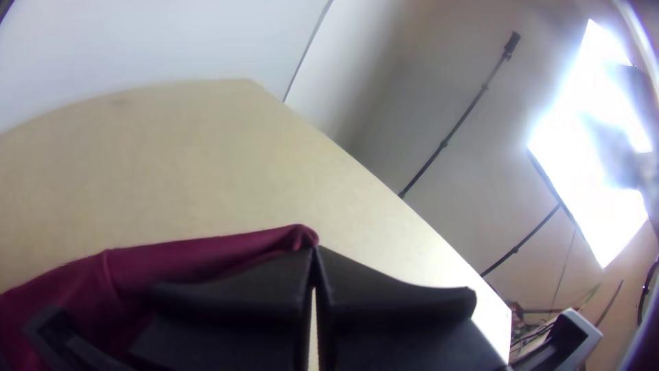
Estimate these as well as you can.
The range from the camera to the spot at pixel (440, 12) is 1009 mm.
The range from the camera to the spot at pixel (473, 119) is 1145 mm.
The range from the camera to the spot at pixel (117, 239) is 149 mm.
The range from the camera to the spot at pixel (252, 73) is 630 mm.
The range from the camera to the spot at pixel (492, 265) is 1252 mm.
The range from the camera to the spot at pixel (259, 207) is 248 mm.
